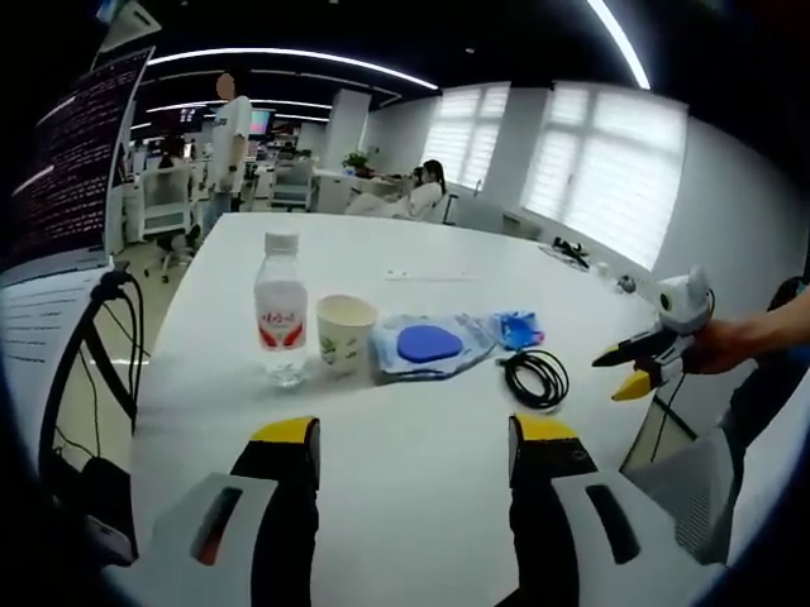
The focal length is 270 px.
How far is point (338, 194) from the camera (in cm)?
297.5
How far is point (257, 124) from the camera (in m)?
2.191
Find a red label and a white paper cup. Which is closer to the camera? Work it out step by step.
Red label: at (279, 310), depth ≈ 22.3 cm
White paper cup: at (344, 333), depth ≈ 28.2 cm
Compare the depths: 22.3 < 28.2
Answer: red label
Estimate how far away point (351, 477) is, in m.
0.206
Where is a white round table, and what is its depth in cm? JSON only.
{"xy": [418, 267], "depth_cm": 71.1}
